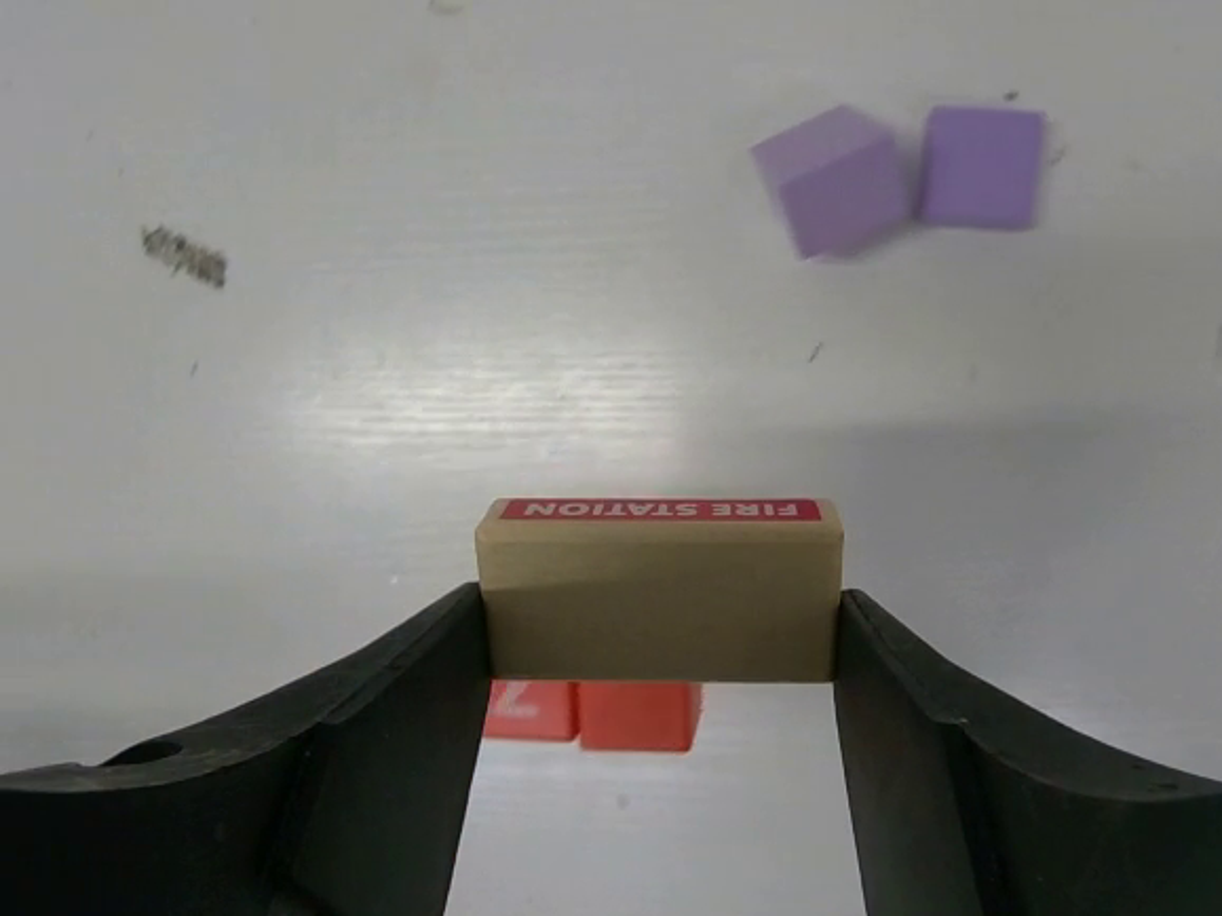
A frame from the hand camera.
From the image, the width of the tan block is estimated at 30 millimetres.
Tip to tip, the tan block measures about 59 millimetres.
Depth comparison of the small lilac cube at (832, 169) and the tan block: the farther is the small lilac cube.
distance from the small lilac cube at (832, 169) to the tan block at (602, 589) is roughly 123 millimetres
